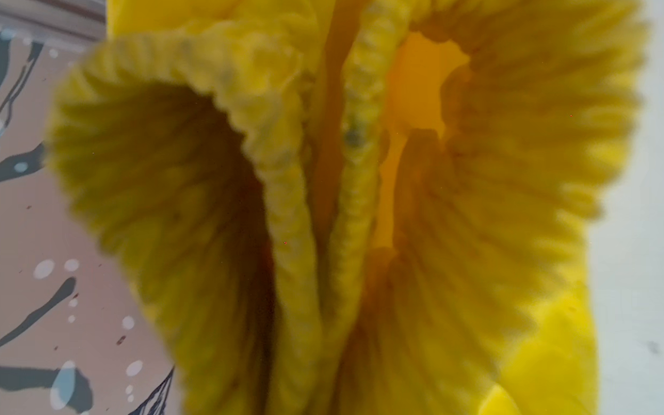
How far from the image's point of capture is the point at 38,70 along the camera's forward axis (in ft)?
0.886

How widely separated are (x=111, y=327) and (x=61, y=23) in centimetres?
25.7

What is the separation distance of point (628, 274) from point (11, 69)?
447 millimetres

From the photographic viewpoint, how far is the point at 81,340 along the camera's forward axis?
29.4cm

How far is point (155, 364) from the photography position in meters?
0.352

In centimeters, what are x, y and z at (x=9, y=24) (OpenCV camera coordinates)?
(-26.3, -13.9, 24.8)

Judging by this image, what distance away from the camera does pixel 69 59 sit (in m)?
0.293

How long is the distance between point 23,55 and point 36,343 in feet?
0.717

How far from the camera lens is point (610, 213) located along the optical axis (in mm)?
229

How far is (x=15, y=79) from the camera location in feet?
0.838

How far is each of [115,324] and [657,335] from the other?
0.383 meters

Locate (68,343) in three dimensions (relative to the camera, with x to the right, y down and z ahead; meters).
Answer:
(-0.216, 0.103, 0.285)

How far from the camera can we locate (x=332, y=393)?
0.244 feet

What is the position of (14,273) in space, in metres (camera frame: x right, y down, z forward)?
(-0.242, 0.047, 0.254)

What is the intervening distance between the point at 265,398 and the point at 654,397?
0.819 ft

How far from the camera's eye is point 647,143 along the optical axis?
21.7 centimetres

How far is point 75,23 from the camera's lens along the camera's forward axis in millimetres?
282

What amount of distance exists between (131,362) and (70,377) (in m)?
0.053
